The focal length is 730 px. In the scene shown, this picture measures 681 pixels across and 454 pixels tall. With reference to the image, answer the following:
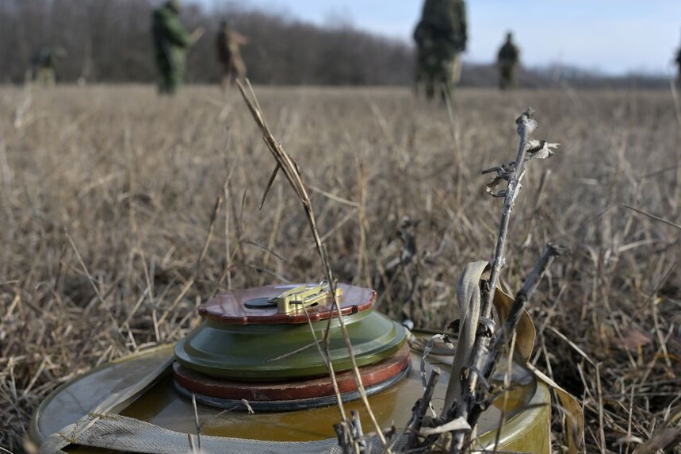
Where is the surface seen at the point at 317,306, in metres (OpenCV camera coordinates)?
(-0.04, 0.15, 1.36)

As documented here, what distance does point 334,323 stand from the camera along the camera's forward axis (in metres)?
1.36

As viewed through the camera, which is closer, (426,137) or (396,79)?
(426,137)

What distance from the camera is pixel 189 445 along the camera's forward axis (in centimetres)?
112

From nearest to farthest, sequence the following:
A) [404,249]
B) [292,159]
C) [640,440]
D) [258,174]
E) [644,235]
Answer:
[292,159], [640,440], [404,249], [644,235], [258,174]

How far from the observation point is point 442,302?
2.14 m

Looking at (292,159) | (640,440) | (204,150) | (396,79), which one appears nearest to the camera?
(292,159)

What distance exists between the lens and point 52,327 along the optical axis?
2092mm

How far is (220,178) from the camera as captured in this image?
339 centimetres

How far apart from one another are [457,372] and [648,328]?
4.32 feet

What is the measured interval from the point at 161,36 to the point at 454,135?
12.4 meters

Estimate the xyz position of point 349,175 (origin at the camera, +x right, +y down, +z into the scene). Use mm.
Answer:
(37, -215, 3116)

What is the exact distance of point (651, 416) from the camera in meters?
1.64

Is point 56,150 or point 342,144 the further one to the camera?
point 56,150

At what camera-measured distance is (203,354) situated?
1.34 meters

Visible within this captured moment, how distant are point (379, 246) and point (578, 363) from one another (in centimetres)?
92

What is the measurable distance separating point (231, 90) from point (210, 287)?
10.6 feet

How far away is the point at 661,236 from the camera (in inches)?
105

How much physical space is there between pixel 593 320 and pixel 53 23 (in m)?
48.0

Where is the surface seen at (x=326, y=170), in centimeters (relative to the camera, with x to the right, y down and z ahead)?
(-6, -24, 312)

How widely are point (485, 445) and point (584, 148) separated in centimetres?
325

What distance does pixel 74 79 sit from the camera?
23.6m
